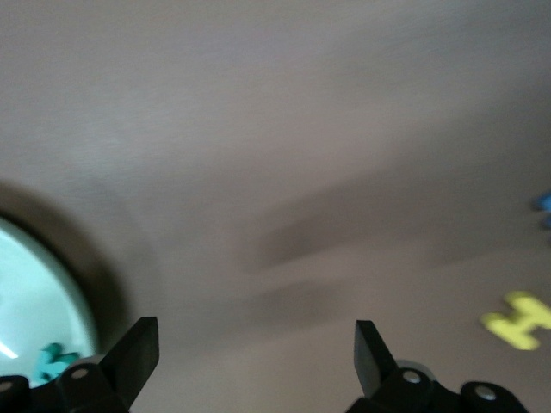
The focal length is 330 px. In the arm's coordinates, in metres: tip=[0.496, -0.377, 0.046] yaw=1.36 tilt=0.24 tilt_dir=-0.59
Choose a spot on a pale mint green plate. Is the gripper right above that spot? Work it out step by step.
Pale mint green plate: at (45, 311)
Spot straight below the gripper: (269, 280)
Gap right in the image ≈ -0.161 m
Gap up in the image ≈ -0.029 m
Image right, in the arm's axes = (cos(yaw), sin(yaw)) = (cos(1.36), sin(1.36)) = (0.209, 0.978)
Image up, in the arm's axes = (-sin(yaw), cos(yaw)) = (-0.978, 0.209)
Move = gap right × image right + gap up × image up = -0.161 × (0.209, 0.978) + (-0.029) × (-0.978, 0.209) = (-0.005, -0.164) m
Goal = tip + move = (0.496, -0.377) + (-0.005, -0.164) = (0.491, -0.541) m
Length of the move = √((-0.005)² + (-0.164)²) = 0.164 m
Lined up (within 0.02 m)? 0.164 ≥ 0.02, so no
